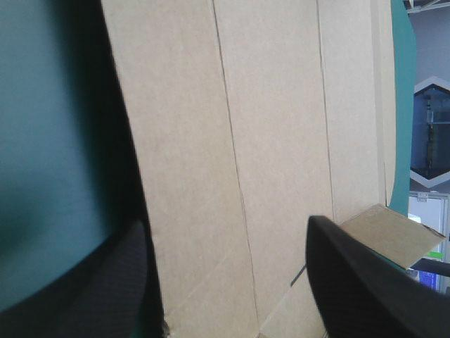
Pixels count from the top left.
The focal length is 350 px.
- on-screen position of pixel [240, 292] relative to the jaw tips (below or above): below
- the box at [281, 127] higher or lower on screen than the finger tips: higher
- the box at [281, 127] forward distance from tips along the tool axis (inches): 7.1
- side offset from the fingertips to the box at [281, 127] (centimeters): 5.0 to the right
